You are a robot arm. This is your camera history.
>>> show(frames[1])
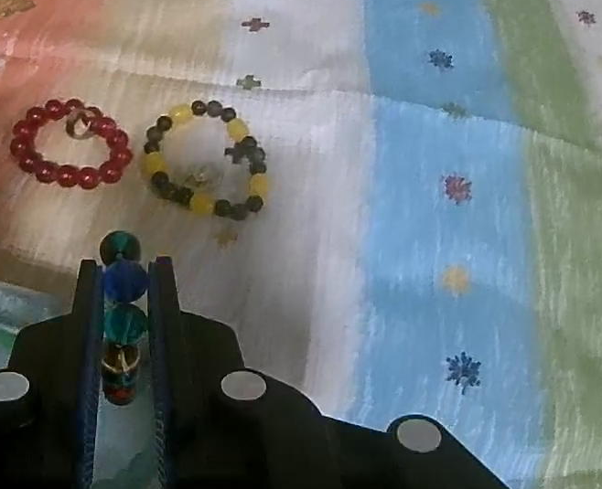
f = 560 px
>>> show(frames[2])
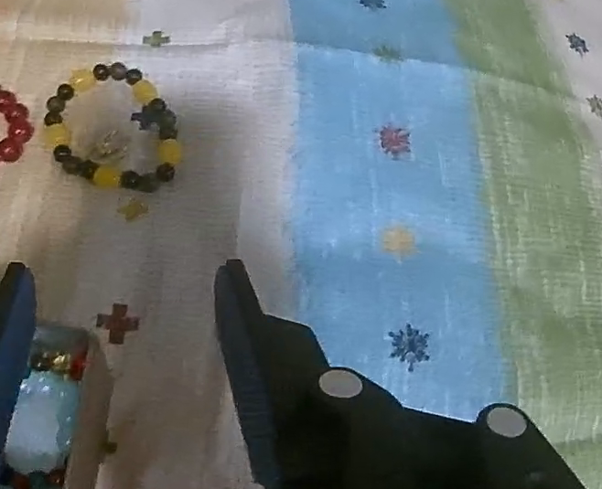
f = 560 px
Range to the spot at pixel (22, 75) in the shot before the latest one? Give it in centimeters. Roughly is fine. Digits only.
33

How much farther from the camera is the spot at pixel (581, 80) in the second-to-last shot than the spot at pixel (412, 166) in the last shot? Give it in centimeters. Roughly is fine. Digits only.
12

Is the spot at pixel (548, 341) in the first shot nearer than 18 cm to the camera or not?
No.

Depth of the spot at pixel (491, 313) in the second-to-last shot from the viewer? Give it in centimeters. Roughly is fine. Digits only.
32

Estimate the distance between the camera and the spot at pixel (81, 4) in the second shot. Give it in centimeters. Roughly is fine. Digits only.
31

